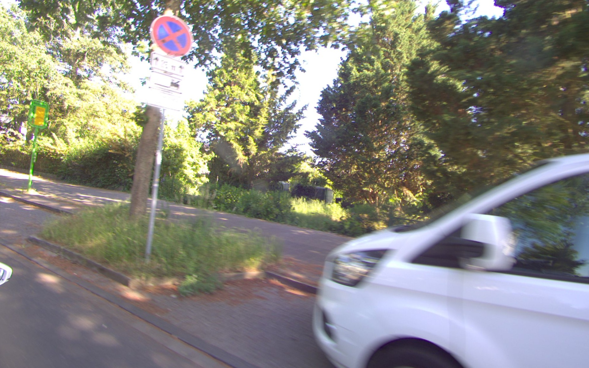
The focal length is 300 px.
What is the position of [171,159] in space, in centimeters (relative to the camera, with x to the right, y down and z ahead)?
(-660, -167, 1605)

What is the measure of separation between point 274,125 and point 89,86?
40.6ft

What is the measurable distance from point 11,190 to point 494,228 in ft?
49.4

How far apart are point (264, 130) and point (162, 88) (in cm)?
1765

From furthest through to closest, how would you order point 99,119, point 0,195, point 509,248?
point 99,119, point 0,195, point 509,248

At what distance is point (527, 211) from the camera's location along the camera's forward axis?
1713 mm

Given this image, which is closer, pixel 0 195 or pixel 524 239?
pixel 524 239

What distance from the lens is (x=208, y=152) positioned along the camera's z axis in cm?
2115

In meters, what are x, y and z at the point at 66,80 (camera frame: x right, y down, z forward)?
(-15.95, -7.49, 21.04)

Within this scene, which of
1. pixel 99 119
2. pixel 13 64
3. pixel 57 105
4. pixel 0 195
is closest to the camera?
pixel 0 195

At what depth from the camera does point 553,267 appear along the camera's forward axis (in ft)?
5.40

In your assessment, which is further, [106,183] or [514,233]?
[106,183]

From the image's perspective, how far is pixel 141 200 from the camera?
5877mm

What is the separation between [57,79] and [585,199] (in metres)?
27.2

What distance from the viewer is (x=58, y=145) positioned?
1860 cm

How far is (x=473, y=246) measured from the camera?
1702 millimetres

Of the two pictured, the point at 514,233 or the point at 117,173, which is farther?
the point at 117,173

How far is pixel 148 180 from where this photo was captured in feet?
19.5

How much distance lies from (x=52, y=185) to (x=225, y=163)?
11.6 metres

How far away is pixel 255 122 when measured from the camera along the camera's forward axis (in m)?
18.1

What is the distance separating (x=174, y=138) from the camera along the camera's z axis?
19.3m

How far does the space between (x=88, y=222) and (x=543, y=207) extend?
6.50 meters

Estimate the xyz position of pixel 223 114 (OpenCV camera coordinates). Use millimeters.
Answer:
(-4884, -5038, 20447)
